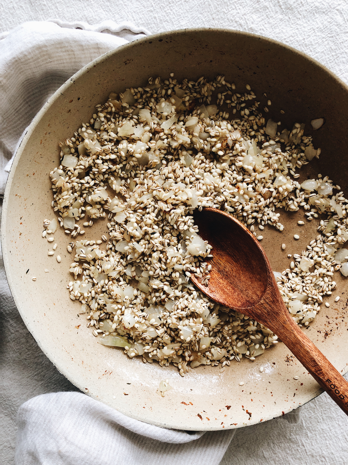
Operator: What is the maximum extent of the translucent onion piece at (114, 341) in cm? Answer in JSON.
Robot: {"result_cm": 2.3}
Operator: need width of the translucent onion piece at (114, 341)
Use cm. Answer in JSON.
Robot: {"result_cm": 0.7}
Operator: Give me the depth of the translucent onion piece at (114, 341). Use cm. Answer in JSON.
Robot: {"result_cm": 33.4}
